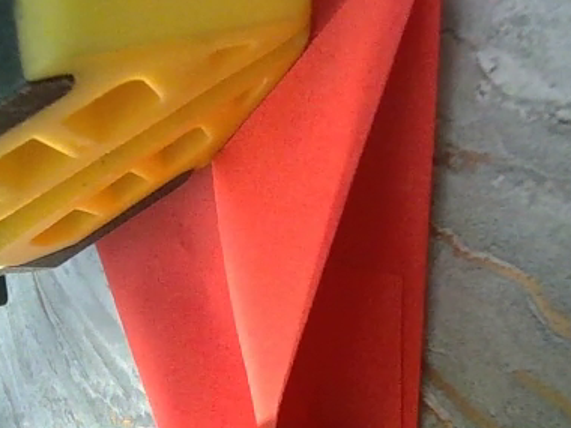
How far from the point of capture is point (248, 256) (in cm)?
9.6

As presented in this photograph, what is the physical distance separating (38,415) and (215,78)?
16.3 centimetres

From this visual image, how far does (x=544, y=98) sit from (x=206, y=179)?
0.060m

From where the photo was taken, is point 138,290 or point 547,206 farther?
point 138,290

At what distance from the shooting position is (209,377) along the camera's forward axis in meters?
0.111

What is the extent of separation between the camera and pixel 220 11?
2.67 inches

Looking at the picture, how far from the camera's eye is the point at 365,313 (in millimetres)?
84

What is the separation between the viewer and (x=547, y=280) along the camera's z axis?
6.7cm

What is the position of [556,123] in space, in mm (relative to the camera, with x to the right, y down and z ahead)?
(30, -10, 66)

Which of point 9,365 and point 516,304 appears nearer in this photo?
point 516,304

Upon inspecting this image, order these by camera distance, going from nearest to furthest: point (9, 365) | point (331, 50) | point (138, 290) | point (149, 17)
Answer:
point (149, 17), point (331, 50), point (138, 290), point (9, 365)

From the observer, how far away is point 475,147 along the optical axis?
0.242 feet

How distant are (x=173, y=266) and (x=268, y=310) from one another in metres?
0.032

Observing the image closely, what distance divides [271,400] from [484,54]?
2.30 inches

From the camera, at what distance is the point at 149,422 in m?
0.135

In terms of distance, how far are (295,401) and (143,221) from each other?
0.053 metres

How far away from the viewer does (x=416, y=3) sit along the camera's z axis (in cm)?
7.7

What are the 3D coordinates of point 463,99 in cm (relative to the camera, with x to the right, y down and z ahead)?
(2.2, -1.4, 7.5)

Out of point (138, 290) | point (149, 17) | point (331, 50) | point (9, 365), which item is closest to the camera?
point (149, 17)

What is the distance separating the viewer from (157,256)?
12.2 centimetres

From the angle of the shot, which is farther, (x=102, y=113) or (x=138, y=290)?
(x=138, y=290)

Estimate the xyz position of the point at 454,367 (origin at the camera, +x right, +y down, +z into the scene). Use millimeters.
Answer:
(22, 20, 76)
